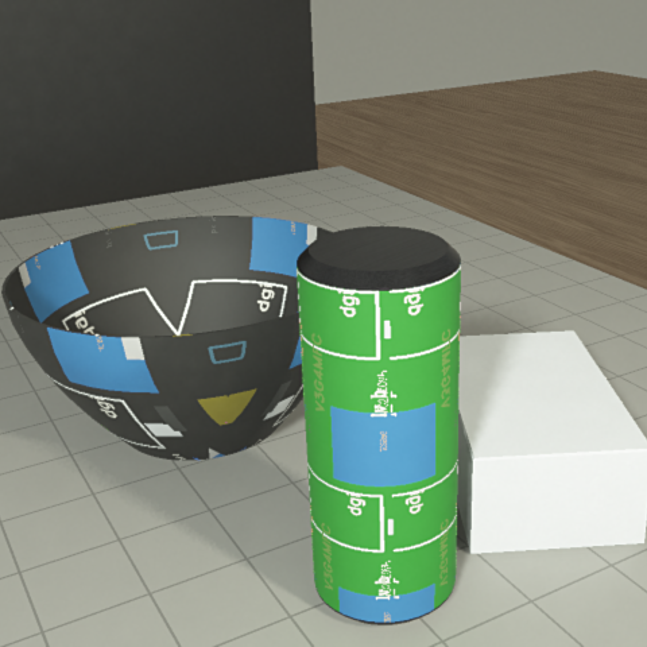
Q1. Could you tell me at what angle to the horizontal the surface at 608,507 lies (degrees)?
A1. 90 deg.

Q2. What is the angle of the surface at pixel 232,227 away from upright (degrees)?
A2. 8 deg.

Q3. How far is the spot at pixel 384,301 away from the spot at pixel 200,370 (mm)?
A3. 126mm.

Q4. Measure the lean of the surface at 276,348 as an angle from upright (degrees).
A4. 16 deg.

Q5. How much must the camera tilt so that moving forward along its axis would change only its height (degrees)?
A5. 67 deg.

